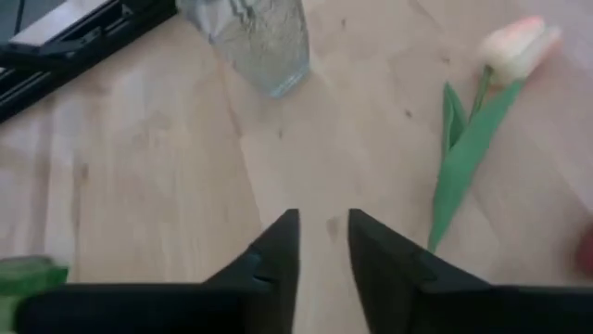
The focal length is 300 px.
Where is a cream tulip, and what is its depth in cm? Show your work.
Location: (515, 49)
Endpoints: (512, 24), (532, 70)
Span in the image = √((532 - 512)² + (70 - 24)²) = 50 px
Actual span ≈ 3.3 cm
Depth = focal length · actual span / span in the image = 300 · 3.3 / 50 = 19.8 cm
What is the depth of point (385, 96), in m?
0.227
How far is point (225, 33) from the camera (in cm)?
19.0
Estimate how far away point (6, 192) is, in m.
0.356
